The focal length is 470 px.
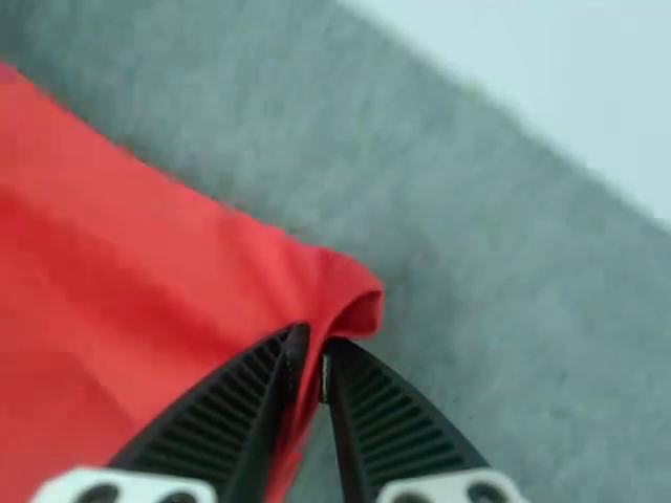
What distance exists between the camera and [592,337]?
0.287 metres

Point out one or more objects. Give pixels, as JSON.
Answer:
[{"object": "red shirt", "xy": [137, 272]}]

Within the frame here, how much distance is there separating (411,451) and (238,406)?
0.117 feet

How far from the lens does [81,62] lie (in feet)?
0.674

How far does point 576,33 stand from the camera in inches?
13.18

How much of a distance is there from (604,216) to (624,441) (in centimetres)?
14.6

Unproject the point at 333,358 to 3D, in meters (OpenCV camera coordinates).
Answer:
(-0.003, 0.027, 0.120)

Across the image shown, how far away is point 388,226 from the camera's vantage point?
0.811 ft

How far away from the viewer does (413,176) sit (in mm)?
263

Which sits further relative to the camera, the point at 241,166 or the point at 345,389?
the point at 241,166

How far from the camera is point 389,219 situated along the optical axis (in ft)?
0.816

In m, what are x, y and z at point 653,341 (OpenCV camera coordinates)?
(0.202, 0.059, 0.312)

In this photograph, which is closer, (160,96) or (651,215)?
(160,96)

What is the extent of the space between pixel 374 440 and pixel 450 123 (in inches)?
9.43

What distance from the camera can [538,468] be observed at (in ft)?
0.784

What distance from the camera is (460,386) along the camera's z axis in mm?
238

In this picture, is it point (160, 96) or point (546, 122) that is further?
point (546, 122)

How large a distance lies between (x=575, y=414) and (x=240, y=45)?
0.266m
